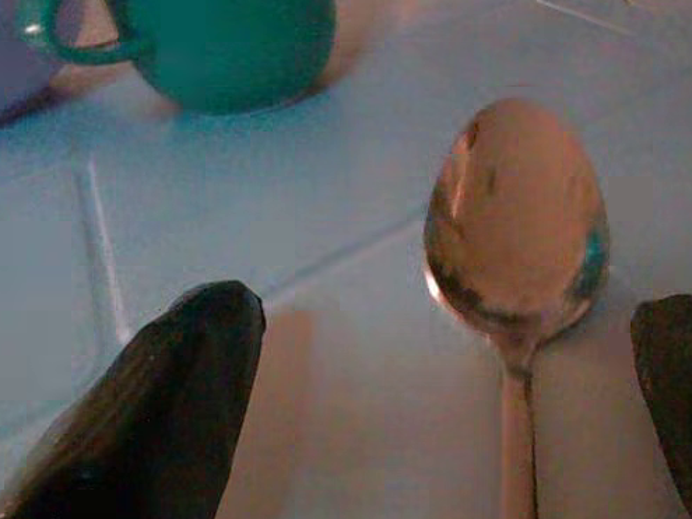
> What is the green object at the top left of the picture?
A green mug with a handle
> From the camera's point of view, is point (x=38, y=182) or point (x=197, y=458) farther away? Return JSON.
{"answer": "point (x=38, y=182)"}
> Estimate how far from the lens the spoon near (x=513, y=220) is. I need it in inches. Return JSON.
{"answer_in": 4.4}
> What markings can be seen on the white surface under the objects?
It has straight lines running across it, like the joints between tiles.
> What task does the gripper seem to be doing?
Reaching to pick up a spoon
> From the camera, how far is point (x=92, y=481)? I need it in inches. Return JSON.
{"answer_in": 2.2}
